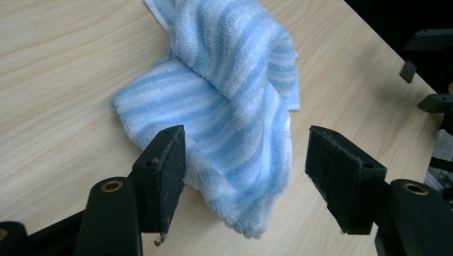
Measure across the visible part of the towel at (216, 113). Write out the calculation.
Actual span ~ 14.1 cm
Edges: (113, 99), (289, 124)
Apparent span = sqrt((289 - 113)**2 + (124 - 99)**2) = 178 px
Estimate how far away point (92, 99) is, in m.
0.185
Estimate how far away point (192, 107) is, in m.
0.183
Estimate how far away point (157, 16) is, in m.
0.238
